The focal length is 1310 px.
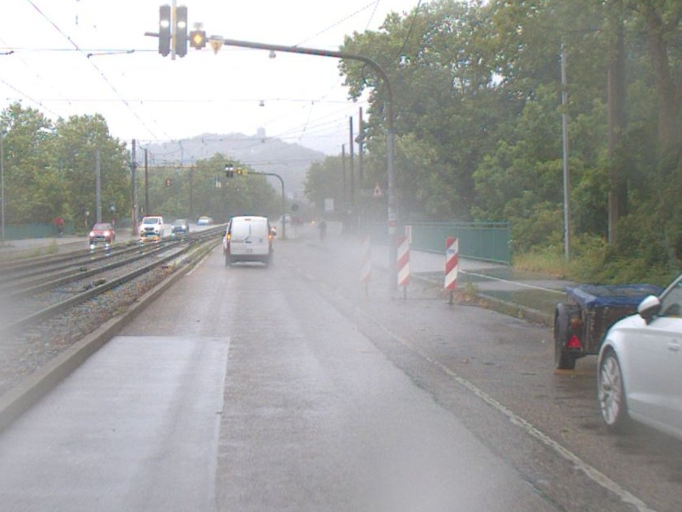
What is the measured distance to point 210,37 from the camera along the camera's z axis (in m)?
30.8

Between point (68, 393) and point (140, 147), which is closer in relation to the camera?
point (68, 393)

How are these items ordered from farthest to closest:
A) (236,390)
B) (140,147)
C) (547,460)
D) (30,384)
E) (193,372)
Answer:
(140,147) → (193,372) → (236,390) → (30,384) → (547,460)

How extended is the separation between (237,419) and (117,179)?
21.6 meters

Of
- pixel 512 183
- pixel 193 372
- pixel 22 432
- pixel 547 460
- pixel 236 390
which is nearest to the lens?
pixel 547 460

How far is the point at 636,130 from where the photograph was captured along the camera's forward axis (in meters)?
34.0

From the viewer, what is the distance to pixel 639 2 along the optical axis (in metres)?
24.8

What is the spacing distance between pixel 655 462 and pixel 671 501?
1.14 metres

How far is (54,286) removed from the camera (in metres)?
31.3

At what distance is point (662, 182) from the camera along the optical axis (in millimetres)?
28753

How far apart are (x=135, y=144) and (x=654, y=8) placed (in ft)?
39.8

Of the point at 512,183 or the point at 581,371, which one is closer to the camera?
the point at 581,371

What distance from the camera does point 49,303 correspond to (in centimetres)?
2521

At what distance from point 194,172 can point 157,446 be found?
2259 centimetres

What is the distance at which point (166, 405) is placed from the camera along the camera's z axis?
1084 centimetres

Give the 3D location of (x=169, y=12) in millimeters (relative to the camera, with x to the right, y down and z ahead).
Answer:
(-4044, -5474, 30631)

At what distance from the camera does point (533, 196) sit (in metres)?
46.1

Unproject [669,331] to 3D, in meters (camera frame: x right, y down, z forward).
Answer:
(2.25, 0.49, 9.11)

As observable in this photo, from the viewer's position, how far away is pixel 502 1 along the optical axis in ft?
102

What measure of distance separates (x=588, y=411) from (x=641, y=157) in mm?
22931

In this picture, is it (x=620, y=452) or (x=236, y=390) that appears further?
(x=236, y=390)

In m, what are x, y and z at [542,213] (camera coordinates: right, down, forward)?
(6.61, -1.32, 43.44)

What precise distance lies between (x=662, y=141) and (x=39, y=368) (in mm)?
18572
